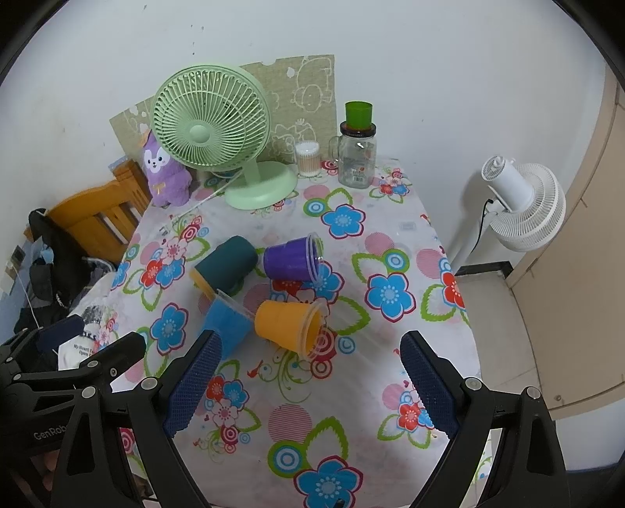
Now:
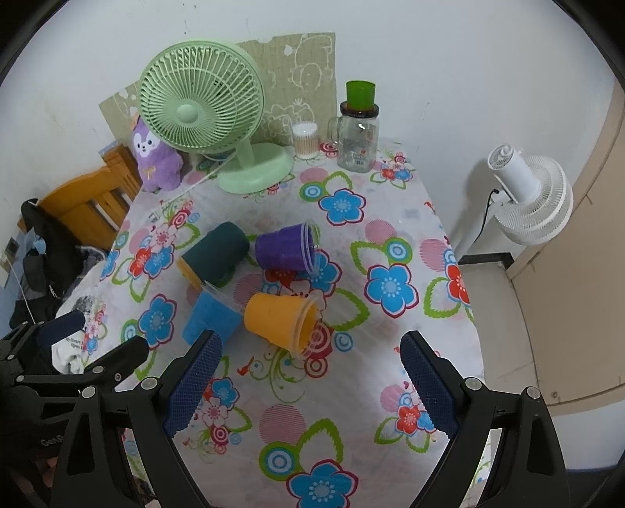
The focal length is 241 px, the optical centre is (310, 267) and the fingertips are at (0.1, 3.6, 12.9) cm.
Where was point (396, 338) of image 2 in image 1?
[395, 341]
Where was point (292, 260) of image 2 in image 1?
[298, 271]
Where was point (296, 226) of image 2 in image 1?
[301, 239]
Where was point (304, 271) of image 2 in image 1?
[309, 281]
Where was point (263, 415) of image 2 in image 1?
[271, 415]
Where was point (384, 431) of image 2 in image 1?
[387, 428]
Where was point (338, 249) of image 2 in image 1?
[340, 260]
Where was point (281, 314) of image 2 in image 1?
[287, 320]
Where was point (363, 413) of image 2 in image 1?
[366, 412]
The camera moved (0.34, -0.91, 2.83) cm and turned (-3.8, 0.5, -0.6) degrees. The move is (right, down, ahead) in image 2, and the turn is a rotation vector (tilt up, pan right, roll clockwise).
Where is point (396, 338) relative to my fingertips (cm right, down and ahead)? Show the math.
In image 1: (395, 341)
Lens distortion: too large to triangulate
Depth ≈ 29.5 cm
Right of the camera ≈ 11.3 cm
Down from the camera ≈ 9.5 cm
Offset = (right, down, depth) − fingertips = (11.3, 9.5, 29.5) − (0.1, 3.6, 12.9) = (11.2, 5.9, 16.6) cm
Would the fingertips close on that exact spot? no
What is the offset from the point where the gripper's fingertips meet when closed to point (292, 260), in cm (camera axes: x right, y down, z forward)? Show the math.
In image 1: (298, 271)
Lens distortion: small
Corrected for the turn = (298, 271) rotated by (3.8, -0.5, 0.6) degrees = (296, 255)
Parallax in y = 255 − 260 = -5 px, too small to triangulate
Depth ≈ 31.4 cm
Right of the camera = (x − centre x) × depth ÷ focal length = (292 − 310) × 31.4 ÷ 241 = -2.3 cm
Down from the camera = (y − centre y) × depth ÷ focal length = (260 − 267) × 31.4 ÷ 241 = -0.9 cm
Offset = (right, down, depth) − fingertips = (-2.3, -0.9, 31.4) − (0.1, 3.6, 12.9) = (-2.4, -4.5, 18.5) cm
Would the fingertips close on that exact spot? no
